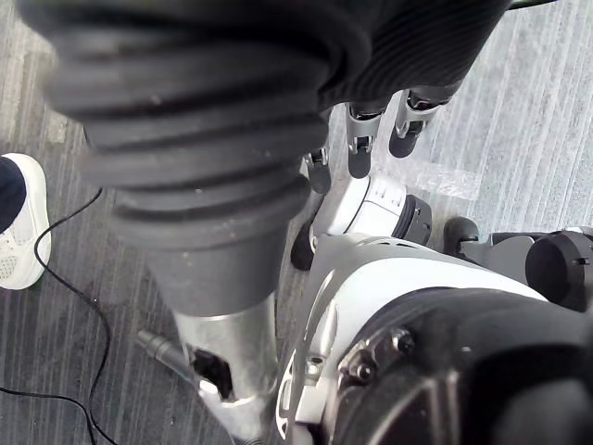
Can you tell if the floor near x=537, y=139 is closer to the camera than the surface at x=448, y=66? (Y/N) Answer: N
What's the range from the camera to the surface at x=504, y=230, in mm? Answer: 668 millimetres
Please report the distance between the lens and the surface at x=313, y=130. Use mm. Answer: 62 millimetres
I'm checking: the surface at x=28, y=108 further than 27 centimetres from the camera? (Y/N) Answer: Y
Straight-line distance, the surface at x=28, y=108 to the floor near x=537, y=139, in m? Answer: 1.141 metres
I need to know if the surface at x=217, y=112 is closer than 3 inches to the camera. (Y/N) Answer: Y
